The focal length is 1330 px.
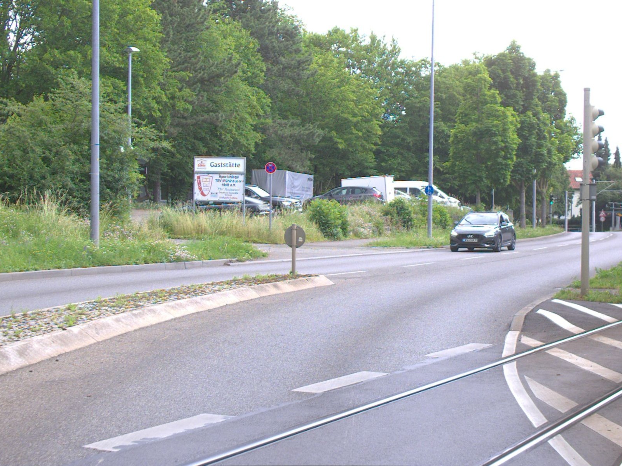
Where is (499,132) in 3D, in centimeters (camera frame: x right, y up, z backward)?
(870, 460, -6141)

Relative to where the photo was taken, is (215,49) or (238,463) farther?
(215,49)

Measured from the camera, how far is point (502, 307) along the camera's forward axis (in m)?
21.2

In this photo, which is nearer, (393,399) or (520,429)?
(520,429)

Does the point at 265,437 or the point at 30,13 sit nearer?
the point at 265,437

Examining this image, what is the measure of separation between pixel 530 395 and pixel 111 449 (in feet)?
13.9

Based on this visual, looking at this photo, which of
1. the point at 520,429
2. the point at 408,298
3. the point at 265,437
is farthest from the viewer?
the point at 408,298

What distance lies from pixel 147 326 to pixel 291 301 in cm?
555

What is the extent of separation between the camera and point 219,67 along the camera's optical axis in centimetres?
7441

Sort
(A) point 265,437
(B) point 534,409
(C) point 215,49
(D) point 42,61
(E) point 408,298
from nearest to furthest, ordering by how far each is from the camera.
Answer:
(A) point 265,437 → (B) point 534,409 → (E) point 408,298 → (D) point 42,61 → (C) point 215,49

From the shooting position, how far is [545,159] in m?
78.3

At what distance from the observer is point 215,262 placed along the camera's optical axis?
30.7 meters

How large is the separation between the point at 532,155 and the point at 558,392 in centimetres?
6519

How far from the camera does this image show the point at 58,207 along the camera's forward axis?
38.1m

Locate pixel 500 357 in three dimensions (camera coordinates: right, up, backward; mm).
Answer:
(1967, -1286, -13883)

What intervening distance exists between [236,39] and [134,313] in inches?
2444

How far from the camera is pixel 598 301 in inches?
860

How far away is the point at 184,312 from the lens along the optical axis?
16.8m

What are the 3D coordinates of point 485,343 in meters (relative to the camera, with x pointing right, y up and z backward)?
(2.01, -1.27, -15.37)

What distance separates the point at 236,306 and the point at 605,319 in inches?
205

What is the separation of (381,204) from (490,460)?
55.4m

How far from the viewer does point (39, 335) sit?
13.1 m

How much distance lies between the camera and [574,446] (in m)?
8.70
